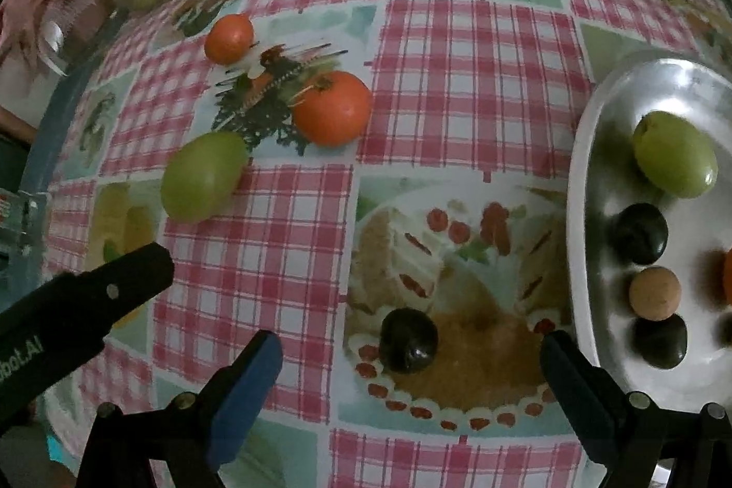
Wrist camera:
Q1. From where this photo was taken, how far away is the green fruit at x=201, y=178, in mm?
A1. 122 millimeters

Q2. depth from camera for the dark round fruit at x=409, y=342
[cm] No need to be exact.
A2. 11 centimeters

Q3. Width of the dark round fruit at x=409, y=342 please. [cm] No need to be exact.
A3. 2 centimeters

